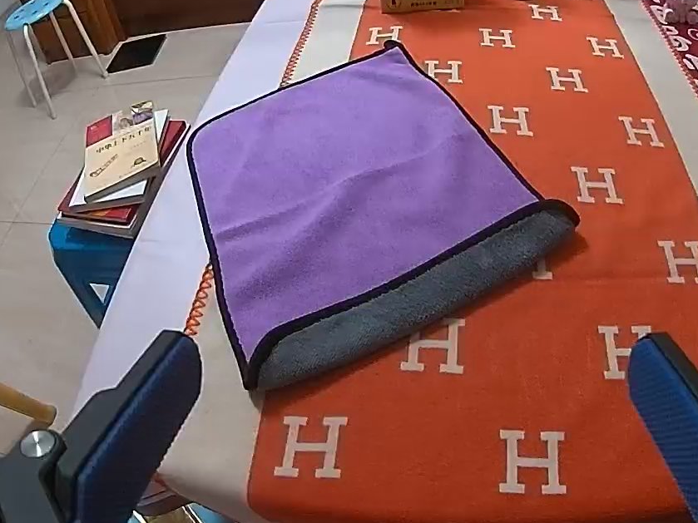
**Switching sharp focus from the orange H-patterned runner at pixel x=487, y=433 to the blue stool at pixel x=44, y=5, should the focus distance move farther or nearer?**
Farther

**A curtain drawn sideways across the camera's view hides the blue stool at pixel x=44, y=5 sooner than the orange H-patterned runner at pixel x=487, y=433. Was it drawn from the right or left?**
Left

**If the blue stool at pixel x=44, y=5 were pulled directly toward the orange H-patterned runner at pixel x=487, y=433, would it move to the left or right in the image?**
Right

**Plotting raw top-origin pixel (x, y) centers on a standard y-up chart, which point sits nearer the chart's bottom, the blue stool at pixel x=44, y=5 or the orange H-patterned runner at pixel x=487, y=433?**
The blue stool

